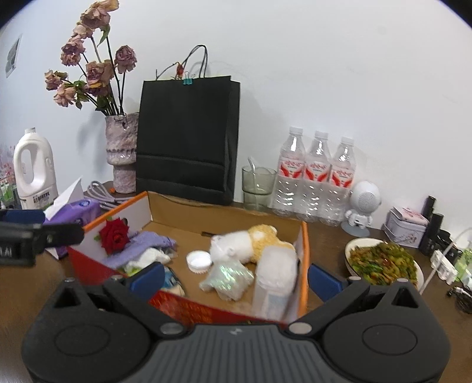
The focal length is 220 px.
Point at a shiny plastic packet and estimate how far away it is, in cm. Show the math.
Location: (227, 277)
Edge pixels: (211, 268), (244, 292)
Size in pixels = √((244 − 211)² + (292 − 268)²) = 41 px
Actual size ≈ 5.4 cm
Depth = focal length × actual size ÷ size in pixels = 220 × 5.4 ÷ 41 = 29.0 cm
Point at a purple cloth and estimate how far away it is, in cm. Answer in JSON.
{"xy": [142, 244], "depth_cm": 34.2}
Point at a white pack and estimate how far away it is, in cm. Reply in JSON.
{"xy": [276, 280], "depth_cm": 23.0}
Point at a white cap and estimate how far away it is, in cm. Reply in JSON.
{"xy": [199, 261], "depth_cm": 34.1}
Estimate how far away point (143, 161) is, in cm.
52.9
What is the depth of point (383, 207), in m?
0.52
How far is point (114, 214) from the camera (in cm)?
35.1
